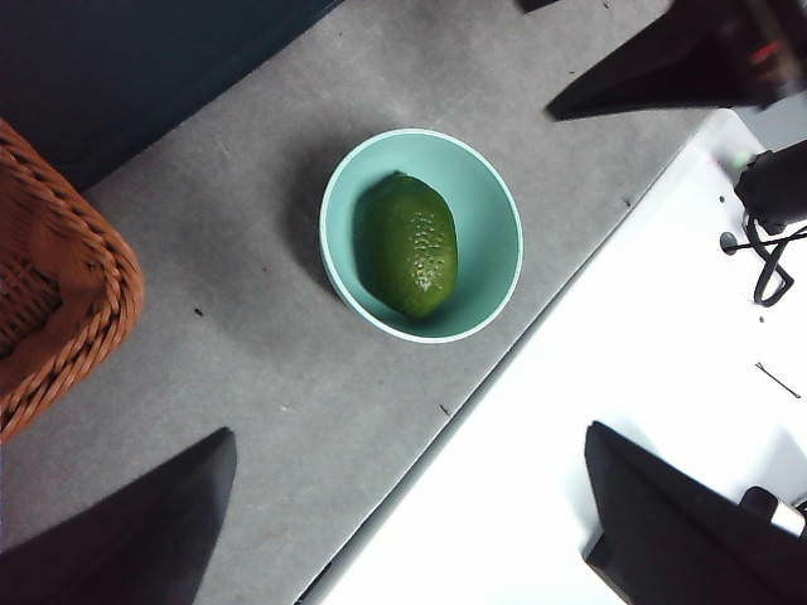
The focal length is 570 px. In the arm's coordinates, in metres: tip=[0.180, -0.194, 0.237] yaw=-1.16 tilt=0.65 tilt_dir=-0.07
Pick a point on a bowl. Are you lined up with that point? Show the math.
Bowl: pixel (498, 284)
Going straight down, the gripper lands at: (288, 431)
Error right in the picture ≈ 0.112 m
Error up in the picture ≈ 0.083 m
Picture right, in the arm's axes = (cos(yaw), sin(yaw)) = (cos(-1.16), sin(-1.16)) = (0.399, -0.917)
Picture up, in the arm's axes = (-sin(yaw), cos(yaw)) = (0.917, 0.399)
Move = error right × picture right + error up × picture up = 0.112 × (0.399, -0.917) + 0.083 × (0.917, 0.399) = (0.121, -0.070) m
Target = tip + move = (0.180, -0.194) + (0.121, -0.070) = (0.301, -0.264) m
Length of the move = √(0.121² + (-0.070)²) = 0.140 m
Lined up (within 0.02 m)? 0.140 ≥ 0.02, so no
